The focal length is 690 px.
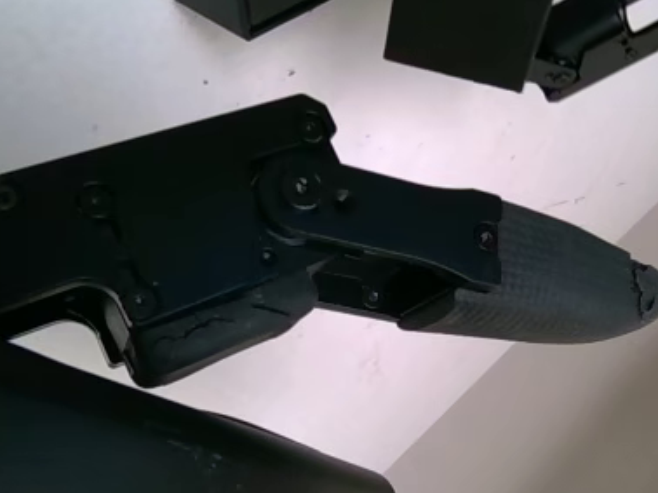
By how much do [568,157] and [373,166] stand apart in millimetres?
278

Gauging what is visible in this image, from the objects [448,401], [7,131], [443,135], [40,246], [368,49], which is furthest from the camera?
[448,401]

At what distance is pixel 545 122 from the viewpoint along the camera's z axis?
0.501 m

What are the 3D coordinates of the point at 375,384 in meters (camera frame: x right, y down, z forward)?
(0.037, 0.109, 0.534)

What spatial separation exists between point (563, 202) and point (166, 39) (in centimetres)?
48.6

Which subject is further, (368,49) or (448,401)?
(448,401)

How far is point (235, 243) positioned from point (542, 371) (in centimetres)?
78.8

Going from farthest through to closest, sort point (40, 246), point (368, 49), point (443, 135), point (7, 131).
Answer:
point (443, 135), point (368, 49), point (7, 131), point (40, 246)

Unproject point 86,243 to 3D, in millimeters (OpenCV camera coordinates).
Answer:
(-28, 0, 79)

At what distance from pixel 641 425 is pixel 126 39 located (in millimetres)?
813

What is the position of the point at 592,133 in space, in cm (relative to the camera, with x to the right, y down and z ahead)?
(22.4, -9.6, 58.4)

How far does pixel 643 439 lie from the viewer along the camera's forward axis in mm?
824

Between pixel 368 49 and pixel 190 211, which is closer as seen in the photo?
pixel 190 211

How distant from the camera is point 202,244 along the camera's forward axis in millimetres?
84

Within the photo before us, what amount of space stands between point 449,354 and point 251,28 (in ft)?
1.567

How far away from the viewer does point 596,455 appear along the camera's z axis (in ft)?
2.675

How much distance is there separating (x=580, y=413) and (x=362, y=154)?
0.615 metres

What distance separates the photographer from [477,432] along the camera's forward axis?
76.8 centimetres

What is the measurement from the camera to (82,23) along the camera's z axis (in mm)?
211

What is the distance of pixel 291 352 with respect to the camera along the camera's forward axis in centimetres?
40.8

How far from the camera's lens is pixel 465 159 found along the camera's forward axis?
0.438 meters

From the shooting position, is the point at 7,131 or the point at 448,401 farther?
the point at 448,401

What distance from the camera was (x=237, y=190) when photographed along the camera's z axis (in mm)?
88
